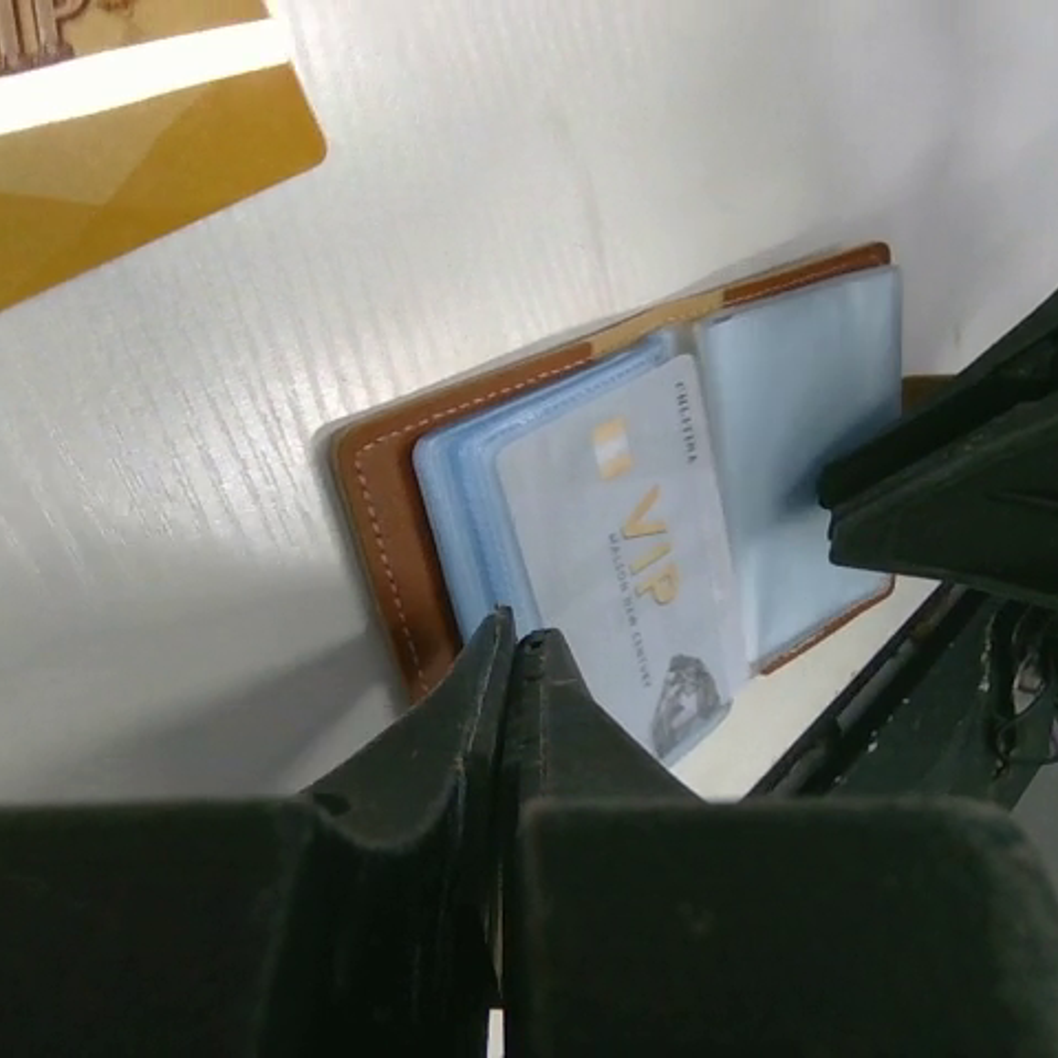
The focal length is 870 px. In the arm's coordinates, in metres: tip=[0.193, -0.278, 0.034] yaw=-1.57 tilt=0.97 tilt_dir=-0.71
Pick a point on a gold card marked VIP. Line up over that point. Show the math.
Gold card marked VIP: pixel (38, 137)
Where the gripper would land: (454, 621)
Gap right in the image ≈ -0.062 m
Gap up in the image ≈ 0.076 m
Image right, in the arm's axes = (cos(yaw), sin(yaw)) = (cos(-1.57), sin(-1.57)) = (0.001, -1.000)
Image up, in the arm's axes = (-sin(yaw), cos(yaw)) = (1.000, 0.001)
Move = gap right × image right + gap up × image up = -0.062 × (0.001, -1.000) + 0.076 × (1.000, 0.001) = (0.076, 0.062) m
Target = tip + move = (0.193, -0.278) + (0.076, 0.062) = (0.269, -0.216) m
Length of the move = √(0.076² + 0.062²) = 0.098 m
Lined up before moving (within 0.02 m)? 0.098 ≥ 0.02, so no
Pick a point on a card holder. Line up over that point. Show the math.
Card holder: pixel (371, 452)
Where the gripper would land: (454, 621)
Gap right in the image ≈ -0.019 m
Gap up in the image ≈ 0.034 m
Image right, in the arm's axes = (cos(yaw), sin(yaw)) = (cos(-1.57), sin(-1.57)) = (0.001, -1.000)
Image up, in the arm's axes = (-sin(yaw), cos(yaw)) = (1.000, 0.001)
Move = gap right × image right + gap up × image up = -0.019 × (0.001, -1.000) + 0.034 × (1.000, 0.001) = (0.034, 0.019) m
Target = tip + move = (0.193, -0.278) + (0.034, 0.019) = (0.227, -0.259) m
Length of the move = √(0.034² + 0.019²) = 0.039 m
Lined up before moving (within 0.02 m)? 0.039 ≥ 0.02, so no
